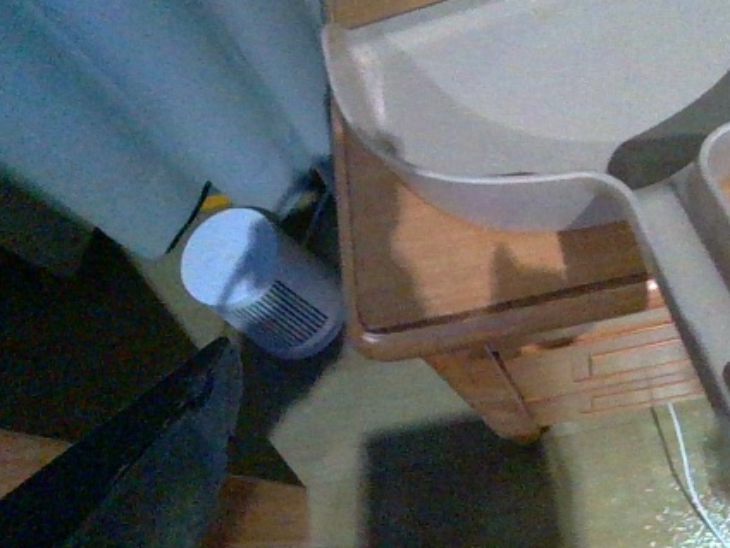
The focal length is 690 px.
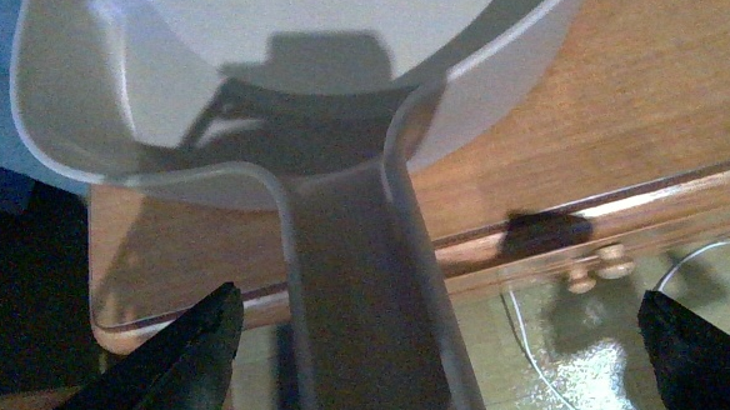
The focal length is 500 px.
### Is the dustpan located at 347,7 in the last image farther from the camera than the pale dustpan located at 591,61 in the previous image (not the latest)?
no

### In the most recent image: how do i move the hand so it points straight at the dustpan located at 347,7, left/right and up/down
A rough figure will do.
left by 0.03 meters, up by 0.04 meters

